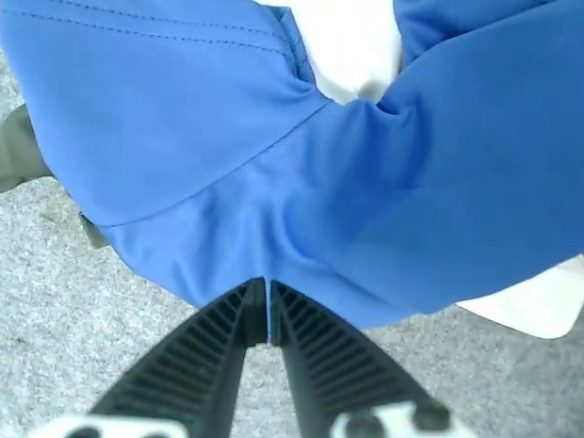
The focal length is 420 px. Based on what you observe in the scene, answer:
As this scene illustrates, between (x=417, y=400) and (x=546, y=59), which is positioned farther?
(x=546, y=59)

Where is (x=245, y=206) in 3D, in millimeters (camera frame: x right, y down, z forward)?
(-20, -5, 178)

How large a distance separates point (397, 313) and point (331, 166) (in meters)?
0.059

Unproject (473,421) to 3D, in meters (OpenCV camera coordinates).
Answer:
(0.100, 0.112, 0.237)

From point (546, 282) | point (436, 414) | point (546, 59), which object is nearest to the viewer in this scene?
point (436, 414)

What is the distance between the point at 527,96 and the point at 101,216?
0.516ft

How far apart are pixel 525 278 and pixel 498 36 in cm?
8.2

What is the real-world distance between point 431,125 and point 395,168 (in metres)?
0.018

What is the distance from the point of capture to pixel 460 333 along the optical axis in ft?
0.750

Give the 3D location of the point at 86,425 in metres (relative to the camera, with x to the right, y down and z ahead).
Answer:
(-0.037, 0.037, 0.076)

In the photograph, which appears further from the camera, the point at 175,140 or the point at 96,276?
the point at 96,276

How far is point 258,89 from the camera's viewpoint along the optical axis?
0.529ft

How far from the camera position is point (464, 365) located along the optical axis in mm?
232

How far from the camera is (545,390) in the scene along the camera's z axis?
23.1 cm

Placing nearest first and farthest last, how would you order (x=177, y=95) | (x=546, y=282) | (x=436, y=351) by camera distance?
(x=177, y=95)
(x=546, y=282)
(x=436, y=351)

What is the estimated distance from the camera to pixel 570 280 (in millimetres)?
186

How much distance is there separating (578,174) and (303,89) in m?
0.099

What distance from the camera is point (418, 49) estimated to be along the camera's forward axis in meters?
0.145

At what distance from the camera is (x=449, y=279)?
142 mm

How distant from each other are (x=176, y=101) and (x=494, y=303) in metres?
0.165

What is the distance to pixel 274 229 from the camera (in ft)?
0.581

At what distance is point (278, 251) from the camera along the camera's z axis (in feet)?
0.572

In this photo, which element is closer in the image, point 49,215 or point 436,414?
point 436,414
